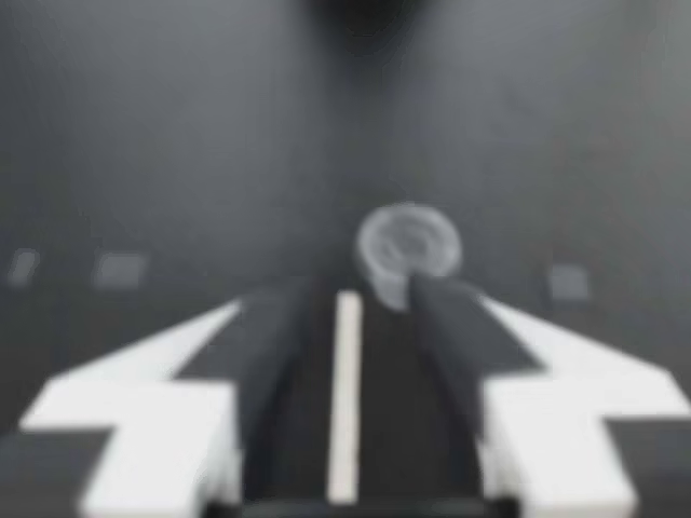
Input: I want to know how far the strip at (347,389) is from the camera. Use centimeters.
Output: Looks like 29.5 cm.
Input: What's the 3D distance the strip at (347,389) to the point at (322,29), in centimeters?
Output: Roughly 25.1 cm.
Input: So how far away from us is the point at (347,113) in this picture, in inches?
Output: That's 15.6 in.
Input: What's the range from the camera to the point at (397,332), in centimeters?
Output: Its depth is about 31.1 cm.
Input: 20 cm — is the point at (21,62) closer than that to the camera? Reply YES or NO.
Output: NO.
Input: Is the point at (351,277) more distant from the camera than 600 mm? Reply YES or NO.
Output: NO.
